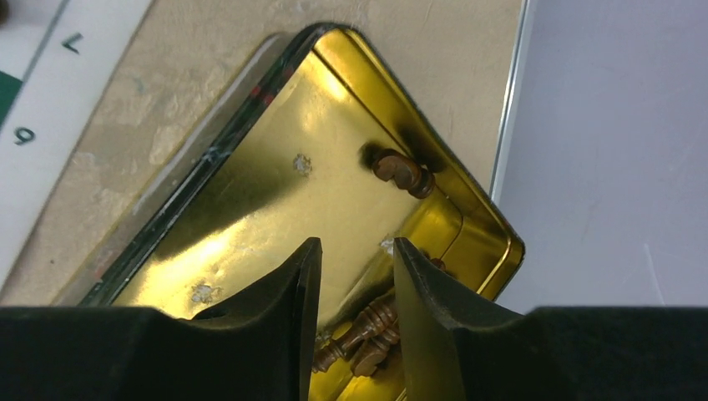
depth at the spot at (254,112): 11.1 cm
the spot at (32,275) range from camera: 13.6 cm
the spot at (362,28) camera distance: 17.3 cm
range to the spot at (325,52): 16.2 cm
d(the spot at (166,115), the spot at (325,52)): 7.2 cm
